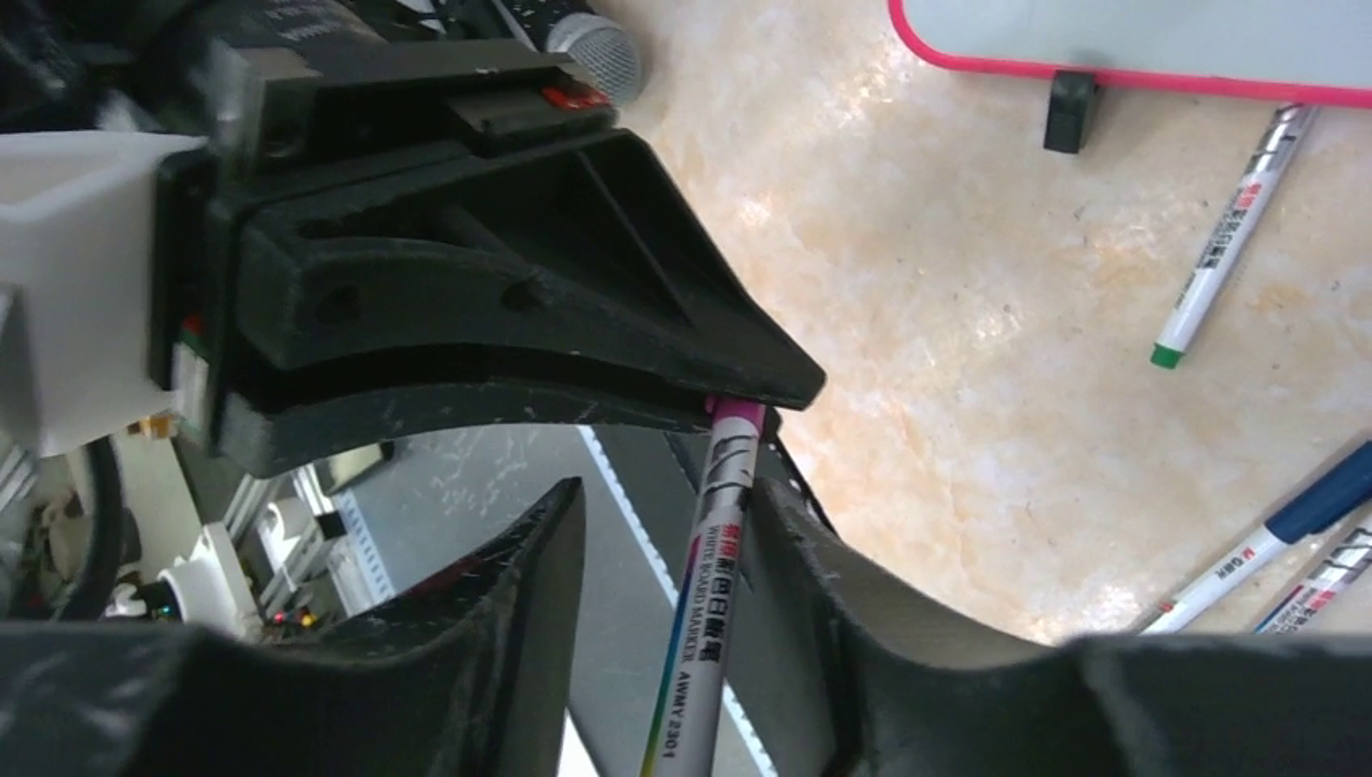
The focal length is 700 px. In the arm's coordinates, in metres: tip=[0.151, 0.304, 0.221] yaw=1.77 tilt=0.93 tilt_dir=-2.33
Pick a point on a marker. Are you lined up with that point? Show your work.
Marker: at (1293, 117)
Going straight down, the gripper lands at: (963, 383)
Error right in the picture ≈ 0.104 m
Error up in the picture ≈ 0.098 m
Picture right, in the arm's axes = (cos(yaw), sin(yaw)) = (cos(1.77), sin(1.77)) = (-0.198, 0.980)
Picture up, in the arm's axes = (-sin(yaw), cos(yaw)) = (-0.980, -0.198)
Move = error right × picture right + error up × picture up = 0.104 × (-0.198, 0.980) + 0.098 × (-0.980, -0.198) = (-0.117, 0.083) m
Goal = tip + move = (0.151, 0.304) + (-0.117, 0.083) = (0.034, 0.387) m
Distance to move = √((-0.117)² + 0.083²) = 0.143 m
Lined up (within 0.02 m)? 0.143 ≥ 0.02, so no
